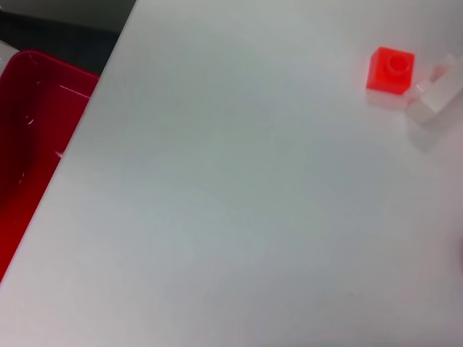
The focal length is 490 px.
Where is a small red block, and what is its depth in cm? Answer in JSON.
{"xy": [390, 71], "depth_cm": 19.8}
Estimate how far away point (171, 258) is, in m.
0.192
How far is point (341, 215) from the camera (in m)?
0.198
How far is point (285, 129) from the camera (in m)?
0.206
